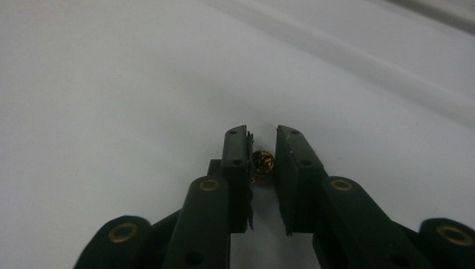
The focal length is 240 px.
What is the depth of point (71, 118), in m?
0.121
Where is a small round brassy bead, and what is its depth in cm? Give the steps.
Position in the image: (261, 161)
Edges: (263, 150), (263, 179)
Size in the image = 179 - 150 = 29 px
Physical size ≈ 1.2 cm
Distance = focal length · physical size / size in the image = 240 · 1.2 / 29 = 9.9 cm
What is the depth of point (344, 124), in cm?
12.6
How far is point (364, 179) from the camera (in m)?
0.116
